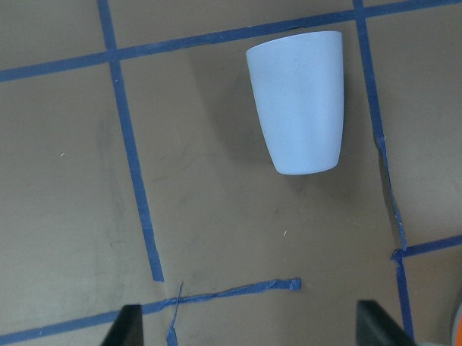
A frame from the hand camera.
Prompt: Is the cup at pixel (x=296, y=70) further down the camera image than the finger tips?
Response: no

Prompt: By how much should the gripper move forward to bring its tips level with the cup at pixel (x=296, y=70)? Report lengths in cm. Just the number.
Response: 12.6

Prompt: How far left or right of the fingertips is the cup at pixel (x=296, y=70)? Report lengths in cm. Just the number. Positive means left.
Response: -4.6

